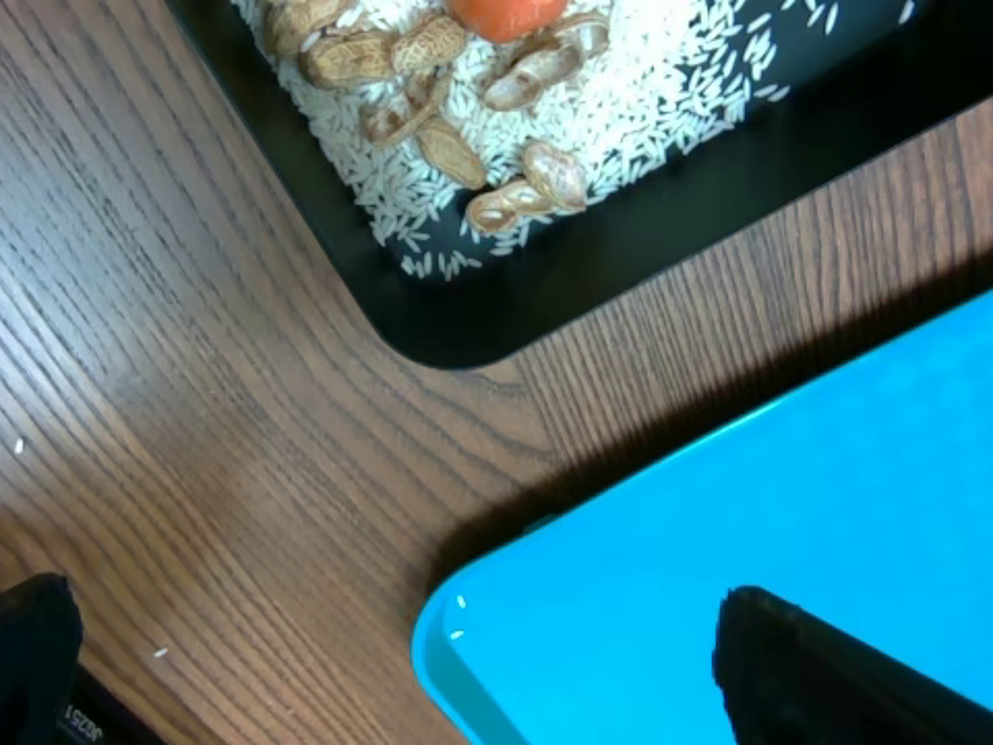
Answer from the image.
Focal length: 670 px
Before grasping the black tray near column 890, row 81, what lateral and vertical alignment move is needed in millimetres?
126 mm to the right / 65 mm up
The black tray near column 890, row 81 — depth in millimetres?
170 mm
